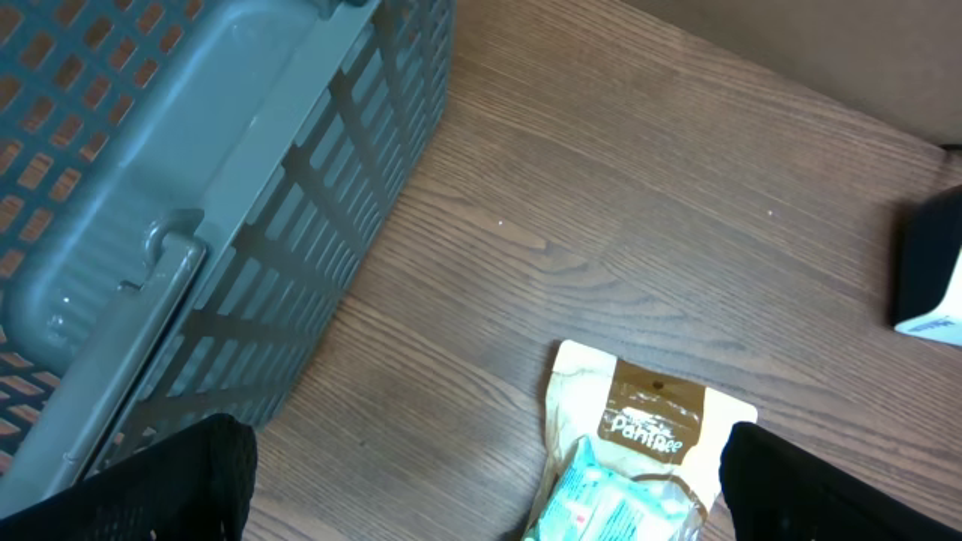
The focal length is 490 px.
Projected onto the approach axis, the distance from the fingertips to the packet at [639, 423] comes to 196 millimeters.
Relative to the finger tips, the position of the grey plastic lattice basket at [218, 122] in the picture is higher.
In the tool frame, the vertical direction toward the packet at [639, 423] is down.
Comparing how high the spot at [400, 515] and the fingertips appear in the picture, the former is lower.
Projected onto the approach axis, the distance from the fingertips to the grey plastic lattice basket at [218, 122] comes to 363 millimeters.
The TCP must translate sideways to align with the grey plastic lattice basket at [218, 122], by 229 millimeters to the left.
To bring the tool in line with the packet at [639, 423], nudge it right.
